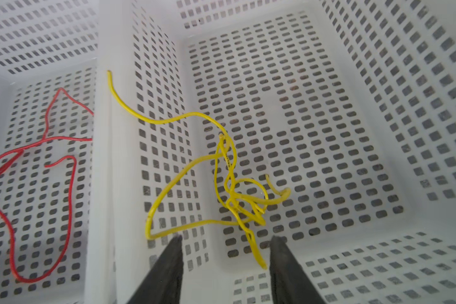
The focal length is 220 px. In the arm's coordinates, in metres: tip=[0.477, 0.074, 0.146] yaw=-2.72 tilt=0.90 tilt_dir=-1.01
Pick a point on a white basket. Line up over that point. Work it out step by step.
White basket: pixel (361, 80)
Spot straight below the gripper: (244, 238)
Offset right in the picture ≈ 0.134 m
Offset up in the picture ≈ 0.146 m
Picture right, in the arm's axes = (cos(yaw), sin(yaw)) = (cos(-2.72), sin(-2.72)) = (-0.912, -0.409)
Picture up, in the arm's axes = (-sin(yaw), cos(yaw)) = (0.409, -0.912)
Move = offset right × picture right + offset up × picture up = 0.134 × (-0.912, -0.409) + 0.146 × (0.409, -0.912) = (-0.062, -0.188) m
Target = tip + move = (0.477, 0.074) + (-0.062, -0.188) = (0.415, -0.114) m
Length of the move = √((-0.062)² + (-0.188)²) = 0.198 m
Lined up already (within 0.02 m)? 0.198 ≥ 0.02, so no
